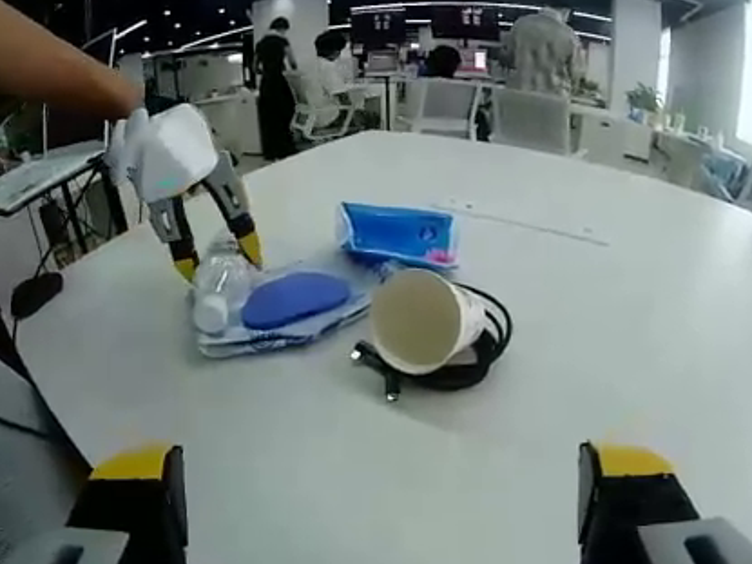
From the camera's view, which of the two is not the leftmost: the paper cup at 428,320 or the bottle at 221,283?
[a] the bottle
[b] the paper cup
b

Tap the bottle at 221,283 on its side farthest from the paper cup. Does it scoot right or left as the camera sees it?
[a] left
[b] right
b

